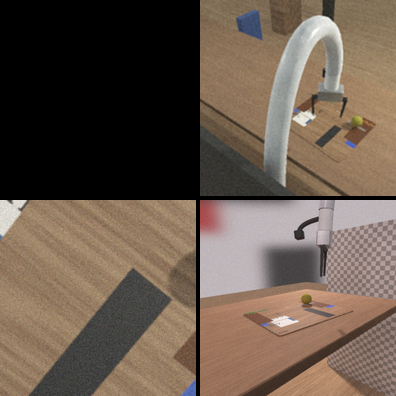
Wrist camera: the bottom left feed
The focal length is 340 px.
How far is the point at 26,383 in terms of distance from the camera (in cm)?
23.6

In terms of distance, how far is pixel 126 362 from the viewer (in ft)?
0.79

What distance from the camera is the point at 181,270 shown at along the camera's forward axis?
0.24 meters

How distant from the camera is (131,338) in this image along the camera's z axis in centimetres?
23.9

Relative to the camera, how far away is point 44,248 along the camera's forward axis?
0.761 ft

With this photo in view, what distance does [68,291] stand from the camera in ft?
0.77

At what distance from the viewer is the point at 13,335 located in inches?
9.20

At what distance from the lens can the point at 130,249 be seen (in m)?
0.24
